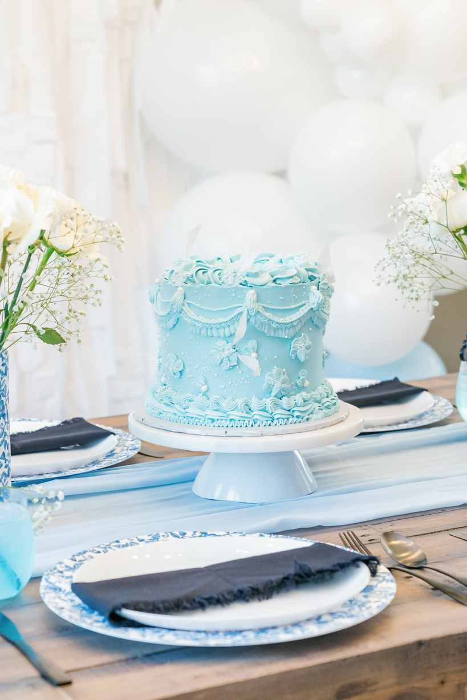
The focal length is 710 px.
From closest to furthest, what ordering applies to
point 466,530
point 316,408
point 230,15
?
point 466,530 < point 316,408 < point 230,15

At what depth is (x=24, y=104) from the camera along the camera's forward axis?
2.91 meters

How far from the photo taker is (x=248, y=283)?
45.9 inches

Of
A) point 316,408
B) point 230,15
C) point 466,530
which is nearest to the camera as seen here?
point 466,530

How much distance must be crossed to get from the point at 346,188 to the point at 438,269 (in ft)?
1.50

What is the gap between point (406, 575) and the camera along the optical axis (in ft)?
2.69

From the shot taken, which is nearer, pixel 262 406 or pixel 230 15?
pixel 262 406

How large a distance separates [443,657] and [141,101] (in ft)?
9.47

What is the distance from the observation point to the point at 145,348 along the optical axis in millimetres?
3303

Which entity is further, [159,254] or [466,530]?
[159,254]

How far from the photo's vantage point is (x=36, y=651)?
65 centimetres

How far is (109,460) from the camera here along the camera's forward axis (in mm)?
1292

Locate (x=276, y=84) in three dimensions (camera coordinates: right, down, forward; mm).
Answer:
(166, -1030, 2744)

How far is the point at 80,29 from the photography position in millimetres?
2973

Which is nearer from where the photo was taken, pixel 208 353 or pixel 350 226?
pixel 208 353

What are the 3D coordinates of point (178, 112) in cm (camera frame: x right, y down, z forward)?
(-22, -95, 283)

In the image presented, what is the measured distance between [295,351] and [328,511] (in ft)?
0.89

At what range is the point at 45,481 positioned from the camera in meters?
1.21

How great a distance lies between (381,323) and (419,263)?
142cm

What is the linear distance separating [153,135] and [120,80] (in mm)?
277

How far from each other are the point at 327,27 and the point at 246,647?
8.26ft

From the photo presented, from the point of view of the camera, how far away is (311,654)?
0.64 metres

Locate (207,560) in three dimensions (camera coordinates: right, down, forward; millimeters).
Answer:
(-29, 236, 792)
